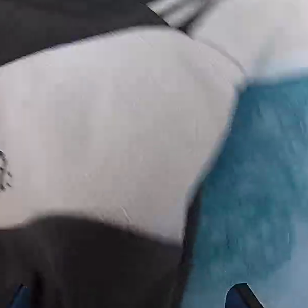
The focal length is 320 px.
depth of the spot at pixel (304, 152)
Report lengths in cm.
Close to 16.1 centimetres.
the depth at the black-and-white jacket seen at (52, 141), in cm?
18.0 centimetres from the camera.
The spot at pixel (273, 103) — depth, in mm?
It's about 175 millimetres away.
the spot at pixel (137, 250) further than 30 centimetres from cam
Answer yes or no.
No
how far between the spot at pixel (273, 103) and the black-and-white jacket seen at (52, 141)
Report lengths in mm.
That's roughly 133 millimetres.
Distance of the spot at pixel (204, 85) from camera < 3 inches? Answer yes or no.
No
